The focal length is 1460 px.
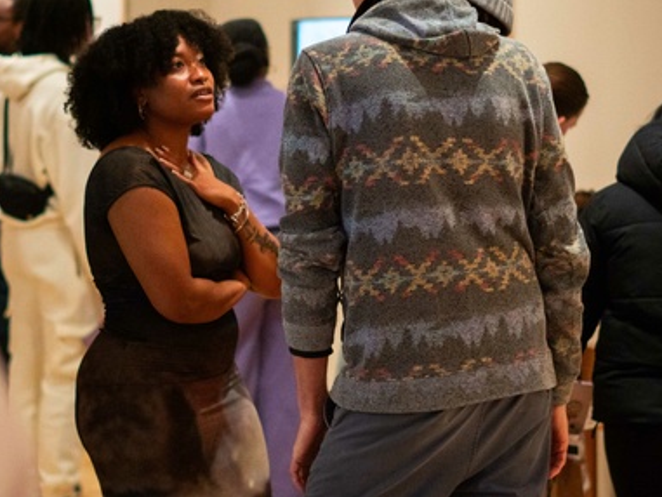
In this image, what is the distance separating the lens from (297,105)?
219 centimetres

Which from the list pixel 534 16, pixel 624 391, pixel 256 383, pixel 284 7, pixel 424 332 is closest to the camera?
pixel 424 332

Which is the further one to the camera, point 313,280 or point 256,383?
point 256,383

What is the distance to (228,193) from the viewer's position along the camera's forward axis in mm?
2789

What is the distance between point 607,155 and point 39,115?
1.94 metres

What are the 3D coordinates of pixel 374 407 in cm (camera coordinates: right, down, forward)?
(6, 24, 216)

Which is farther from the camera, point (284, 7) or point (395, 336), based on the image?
point (284, 7)

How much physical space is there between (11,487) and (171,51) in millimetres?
2021

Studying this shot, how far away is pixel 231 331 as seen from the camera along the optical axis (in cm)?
274

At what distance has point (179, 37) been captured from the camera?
9.36 feet

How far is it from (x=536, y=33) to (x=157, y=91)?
291 cm

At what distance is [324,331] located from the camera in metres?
2.27

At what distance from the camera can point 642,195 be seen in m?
3.25

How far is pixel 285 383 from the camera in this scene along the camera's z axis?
14.9 ft

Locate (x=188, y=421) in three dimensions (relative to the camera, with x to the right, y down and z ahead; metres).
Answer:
(-0.25, 0.31, 2.61)

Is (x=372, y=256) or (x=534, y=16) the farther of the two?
(x=534, y=16)

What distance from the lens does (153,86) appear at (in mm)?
2794

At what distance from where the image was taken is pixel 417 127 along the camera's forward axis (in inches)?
84.5

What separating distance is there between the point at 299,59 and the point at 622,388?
135 centimetres

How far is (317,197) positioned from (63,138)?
105 inches

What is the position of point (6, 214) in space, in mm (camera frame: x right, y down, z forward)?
(-1111, -116, 4968)

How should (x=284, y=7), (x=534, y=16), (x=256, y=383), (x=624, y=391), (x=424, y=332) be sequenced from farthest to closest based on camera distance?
(x=284, y=7) → (x=534, y=16) → (x=256, y=383) → (x=624, y=391) → (x=424, y=332)

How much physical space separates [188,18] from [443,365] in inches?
43.2
